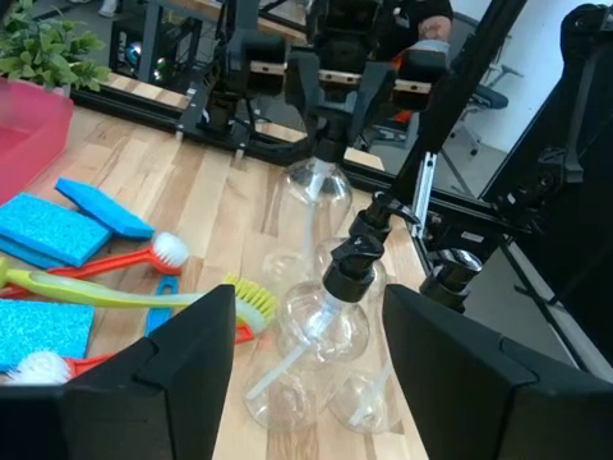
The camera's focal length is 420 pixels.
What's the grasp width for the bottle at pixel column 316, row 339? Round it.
about 7 cm
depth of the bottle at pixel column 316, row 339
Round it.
about 29 cm
